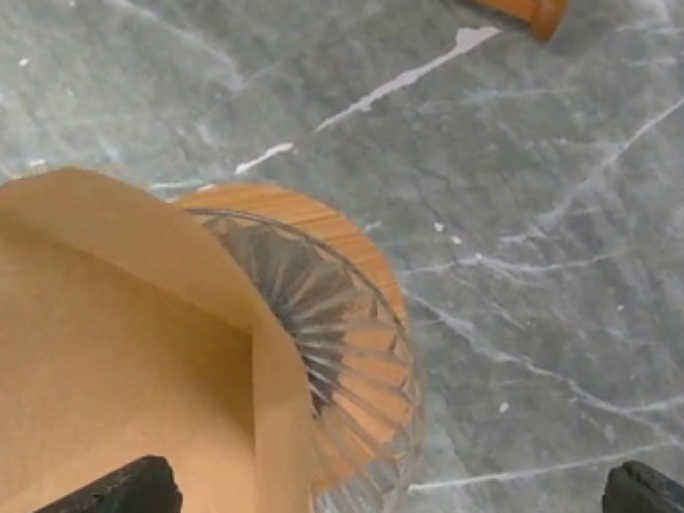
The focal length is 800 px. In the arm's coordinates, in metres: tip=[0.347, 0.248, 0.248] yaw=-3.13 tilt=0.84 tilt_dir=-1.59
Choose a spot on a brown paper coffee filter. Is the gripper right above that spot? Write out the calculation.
Brown paper coffee filter: at (88, 335)
Going straight down, the gripper lands at: (397, 387)
Offset right in the picture ≈ -0.070 m
Offset up in the picture ≈ 0.024 m
Picture right, in the arm's axes = (cos(yaw), sin(yaw)) = (cos(-3.13), sin(-3.13)) = (-1.000, -0.012)
Picture up, in the arm's axes = (-sin(yaw), cos(yaw)) = (0.012, -1.000)
Move = offset right · picture right + offset up · picture up = -0.070 · (-1.000, -0.012) + 0.024 · (0.012, -1.000) = (0.070, -0.023) m
Goal = tip + move = (0.347, 0.248) + (0.070, -0.023) = (0.417, 0.225) m
Length of the move = √(0.070² + (-0.023)²) = 0.074 m
Lined up (within 0.02 m)? 0.074 ≥ 0.02, so no
